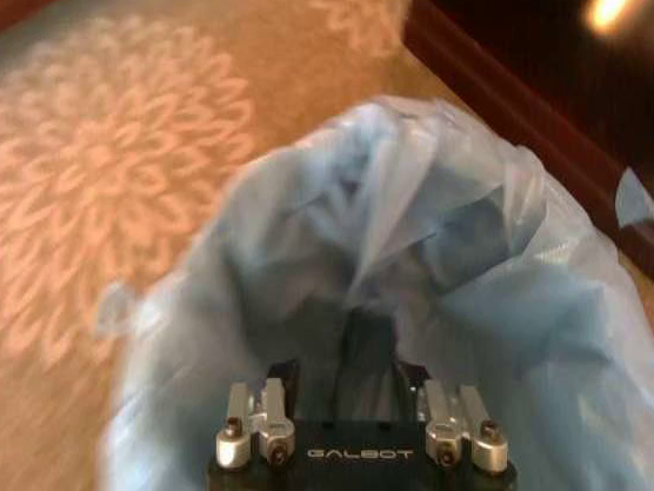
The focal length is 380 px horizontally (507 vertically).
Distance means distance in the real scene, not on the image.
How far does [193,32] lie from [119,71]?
0.125 metres

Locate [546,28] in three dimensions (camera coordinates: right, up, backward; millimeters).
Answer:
(260, 192, -451)

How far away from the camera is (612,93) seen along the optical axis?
0.424 meters

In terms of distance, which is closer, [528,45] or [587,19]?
[587,19]

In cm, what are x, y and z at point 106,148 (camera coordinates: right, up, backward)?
(-31.5, 10.3, -54.6)

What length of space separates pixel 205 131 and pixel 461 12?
38.0 cm

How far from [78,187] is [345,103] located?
1.260 ft

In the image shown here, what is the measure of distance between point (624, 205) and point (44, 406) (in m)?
0.693

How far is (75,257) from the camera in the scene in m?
0.486

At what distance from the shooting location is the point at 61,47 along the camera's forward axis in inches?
24.30

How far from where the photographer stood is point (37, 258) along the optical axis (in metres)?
0.485

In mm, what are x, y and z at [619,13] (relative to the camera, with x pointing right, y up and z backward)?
(302, 179, -392)

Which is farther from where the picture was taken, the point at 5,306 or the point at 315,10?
the point at 315,10

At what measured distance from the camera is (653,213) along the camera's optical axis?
43.5cm

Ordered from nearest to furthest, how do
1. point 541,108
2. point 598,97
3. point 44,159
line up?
point 598,97 → point 541,108 → point 44,159

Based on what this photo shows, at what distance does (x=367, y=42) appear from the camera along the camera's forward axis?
615mm

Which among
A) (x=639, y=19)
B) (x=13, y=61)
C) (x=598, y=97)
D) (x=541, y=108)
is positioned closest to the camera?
(x=639, y=19)

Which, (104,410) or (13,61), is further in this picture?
(13,61)

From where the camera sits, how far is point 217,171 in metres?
0.532

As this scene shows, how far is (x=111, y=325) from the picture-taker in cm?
45.4

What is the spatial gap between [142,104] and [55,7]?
0.246 m

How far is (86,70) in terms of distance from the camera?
0.599 m

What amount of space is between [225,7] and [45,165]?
334 mm
